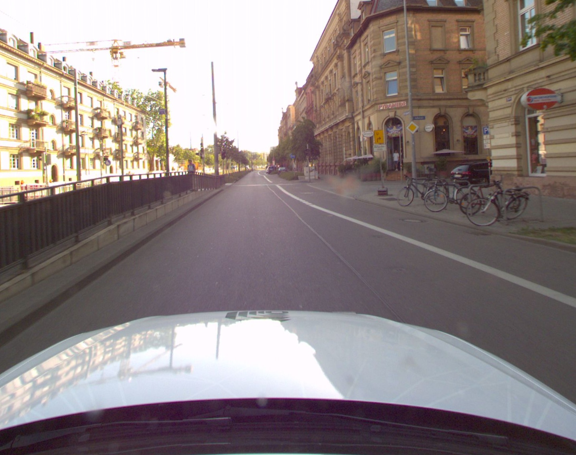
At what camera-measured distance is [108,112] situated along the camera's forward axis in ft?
204

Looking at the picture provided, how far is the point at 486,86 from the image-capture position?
16620 millimetres

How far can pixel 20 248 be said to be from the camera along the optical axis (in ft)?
14.9

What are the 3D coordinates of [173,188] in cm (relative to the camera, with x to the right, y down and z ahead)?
(-410, -136, 1333)

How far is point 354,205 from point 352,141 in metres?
26.4

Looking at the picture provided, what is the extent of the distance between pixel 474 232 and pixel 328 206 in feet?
19.8

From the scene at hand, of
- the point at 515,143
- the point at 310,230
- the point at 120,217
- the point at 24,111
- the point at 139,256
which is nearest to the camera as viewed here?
the point at 139,256

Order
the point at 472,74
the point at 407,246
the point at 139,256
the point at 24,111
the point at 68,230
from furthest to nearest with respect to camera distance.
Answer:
the point at 24,111, the point at 472,74, the point at 407,246, the point at 139,256, the point at 68,230

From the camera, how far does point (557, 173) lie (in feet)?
44.8

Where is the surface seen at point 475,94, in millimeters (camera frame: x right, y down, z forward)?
(8202, -5819, 17130)

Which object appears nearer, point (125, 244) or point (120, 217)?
point (125, 244)

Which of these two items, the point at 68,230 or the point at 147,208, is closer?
the point at 68,230

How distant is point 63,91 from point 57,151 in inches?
335

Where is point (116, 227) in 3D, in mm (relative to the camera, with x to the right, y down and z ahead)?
(-3428, -3, 7451)

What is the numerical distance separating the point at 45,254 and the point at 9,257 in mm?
942

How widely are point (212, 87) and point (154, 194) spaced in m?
20.3

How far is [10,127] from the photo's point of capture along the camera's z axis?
3676cm

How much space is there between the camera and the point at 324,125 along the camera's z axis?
2083 inches

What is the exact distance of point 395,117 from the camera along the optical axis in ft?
101

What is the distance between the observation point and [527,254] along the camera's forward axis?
22.9 ft

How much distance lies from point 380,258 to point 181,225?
5541 mm

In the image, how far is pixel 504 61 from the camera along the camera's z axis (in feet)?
50.6
